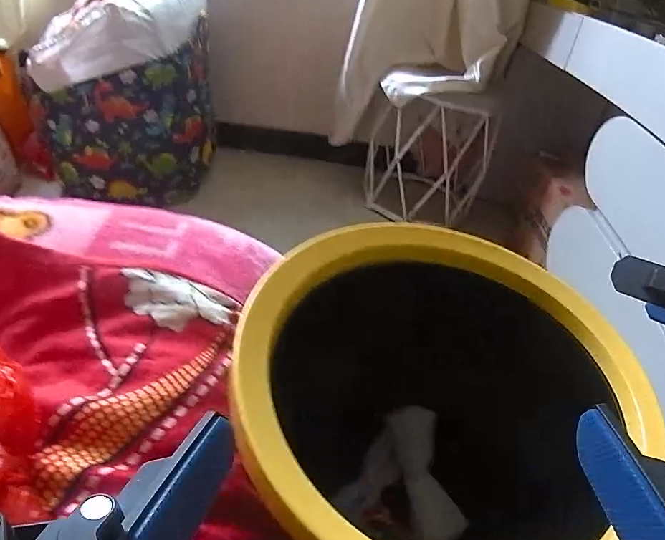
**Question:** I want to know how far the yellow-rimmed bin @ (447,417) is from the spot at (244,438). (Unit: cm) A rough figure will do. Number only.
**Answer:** 28

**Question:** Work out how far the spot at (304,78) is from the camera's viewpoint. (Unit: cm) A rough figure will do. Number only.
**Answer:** 134

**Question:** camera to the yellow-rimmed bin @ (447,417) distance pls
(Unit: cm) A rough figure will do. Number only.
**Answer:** 40

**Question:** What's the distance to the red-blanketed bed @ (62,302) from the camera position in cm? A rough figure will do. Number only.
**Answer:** 25

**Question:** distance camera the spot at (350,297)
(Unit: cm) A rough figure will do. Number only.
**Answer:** 31

